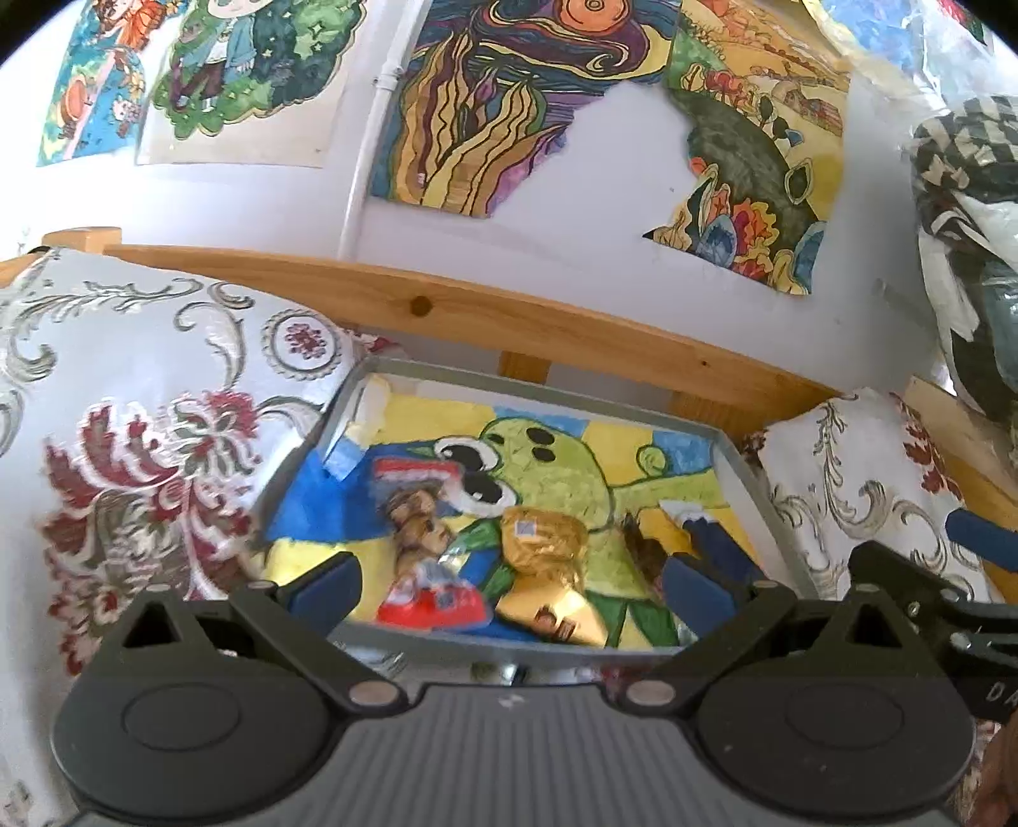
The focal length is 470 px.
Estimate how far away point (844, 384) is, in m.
0.555
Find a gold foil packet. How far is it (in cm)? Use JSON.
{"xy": [542, 544], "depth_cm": 29.8}
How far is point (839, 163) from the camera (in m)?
0.415
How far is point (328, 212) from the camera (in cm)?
41.6
